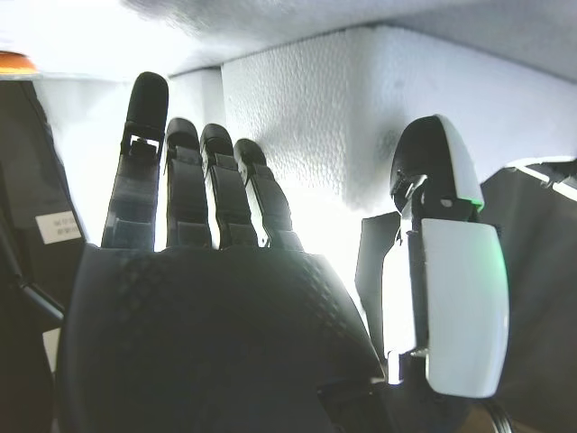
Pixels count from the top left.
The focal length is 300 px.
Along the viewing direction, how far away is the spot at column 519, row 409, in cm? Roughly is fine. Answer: About 97 cm.
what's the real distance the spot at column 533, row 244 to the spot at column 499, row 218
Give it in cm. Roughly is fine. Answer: About 12 cm.
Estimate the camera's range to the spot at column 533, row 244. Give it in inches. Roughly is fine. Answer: About 34 in.
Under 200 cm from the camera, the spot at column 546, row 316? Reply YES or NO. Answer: YES.
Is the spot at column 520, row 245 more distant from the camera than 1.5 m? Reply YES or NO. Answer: NO.
